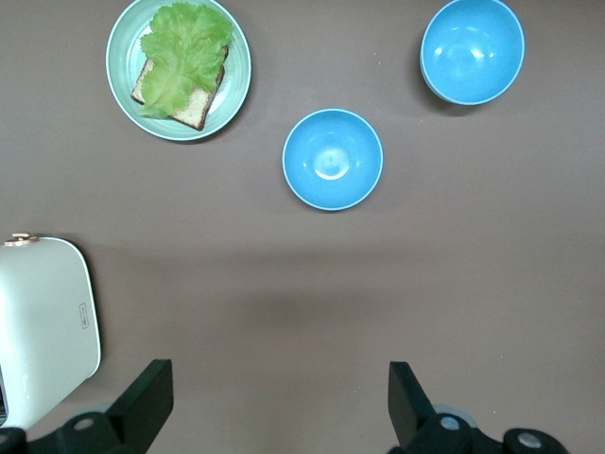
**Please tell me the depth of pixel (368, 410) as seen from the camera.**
0.604 m

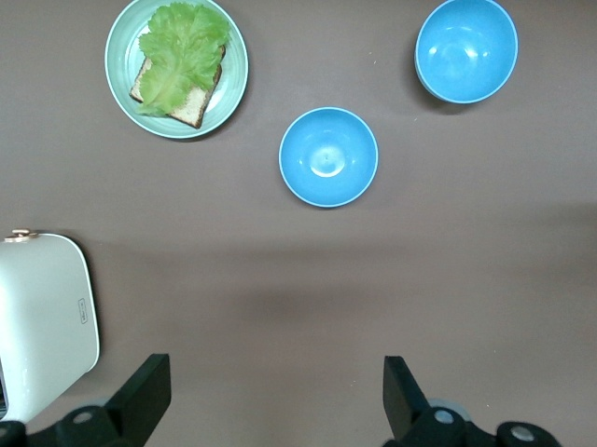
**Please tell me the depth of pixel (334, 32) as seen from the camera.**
0.515 m

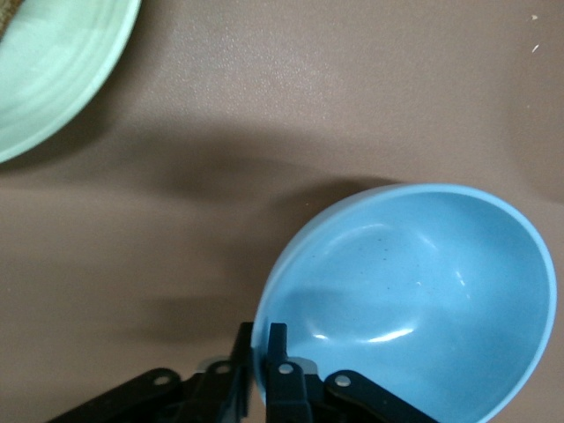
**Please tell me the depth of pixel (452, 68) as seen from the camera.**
0.170 m

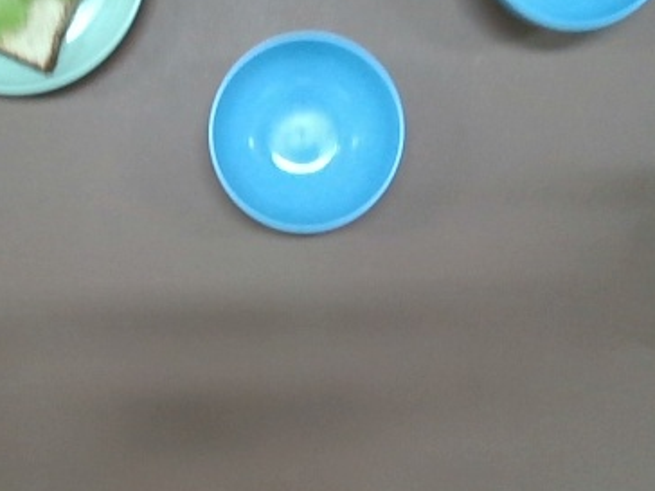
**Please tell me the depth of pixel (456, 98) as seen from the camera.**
0.549 m

